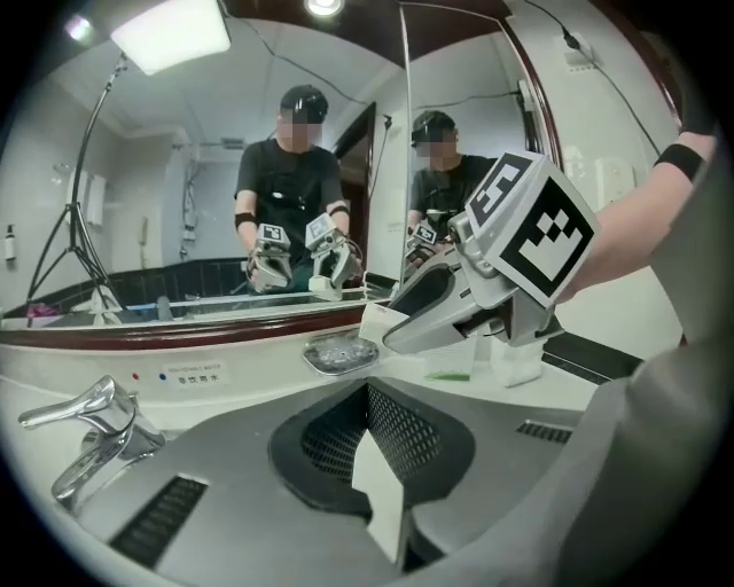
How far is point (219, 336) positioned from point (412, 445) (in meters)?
0.250

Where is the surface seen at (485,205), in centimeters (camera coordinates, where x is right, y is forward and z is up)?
(7.9, 9.1, 5.5)

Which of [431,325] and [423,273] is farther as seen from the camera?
[423,273]

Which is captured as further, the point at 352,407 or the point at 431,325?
the point at 431,325

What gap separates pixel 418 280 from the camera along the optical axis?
19.2 cm

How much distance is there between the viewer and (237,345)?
0.669 ft

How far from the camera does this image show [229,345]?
19.7cm

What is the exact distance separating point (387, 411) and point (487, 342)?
35.0 cm

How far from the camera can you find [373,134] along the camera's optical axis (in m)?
0.783

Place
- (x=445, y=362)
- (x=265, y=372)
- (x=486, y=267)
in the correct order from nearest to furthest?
(x=486, y=267) < (x=265, y=372) < (x=445, y=362)

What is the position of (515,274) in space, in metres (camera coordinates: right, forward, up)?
(0.080, 0.074, 0.009)

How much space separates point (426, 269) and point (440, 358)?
20.2cm

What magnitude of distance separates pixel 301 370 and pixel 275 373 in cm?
4.1

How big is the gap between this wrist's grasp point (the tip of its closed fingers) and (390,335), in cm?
5.6

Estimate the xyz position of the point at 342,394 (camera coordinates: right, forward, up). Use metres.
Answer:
(-0.012, 0.085, -0.056)

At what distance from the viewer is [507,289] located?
8.5cm

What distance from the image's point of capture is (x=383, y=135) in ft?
2.332

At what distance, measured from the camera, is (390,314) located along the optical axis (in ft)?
0.588

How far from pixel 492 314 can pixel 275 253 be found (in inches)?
18.57

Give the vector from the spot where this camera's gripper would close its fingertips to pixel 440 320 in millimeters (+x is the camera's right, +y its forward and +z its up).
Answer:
(49, 12, 32)

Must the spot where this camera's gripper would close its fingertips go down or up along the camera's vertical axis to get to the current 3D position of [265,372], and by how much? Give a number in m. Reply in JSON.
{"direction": "down", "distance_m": 0.072}

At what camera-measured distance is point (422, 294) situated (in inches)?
7.67

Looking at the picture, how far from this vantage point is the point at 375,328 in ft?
0.574

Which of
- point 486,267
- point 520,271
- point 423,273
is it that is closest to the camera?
point 520,271

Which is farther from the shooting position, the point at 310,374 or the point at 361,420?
the point at 310,374

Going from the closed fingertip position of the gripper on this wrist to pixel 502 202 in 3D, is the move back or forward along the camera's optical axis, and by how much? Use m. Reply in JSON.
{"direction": "back", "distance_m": 0.036}

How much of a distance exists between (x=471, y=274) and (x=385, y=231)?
2.442 feet
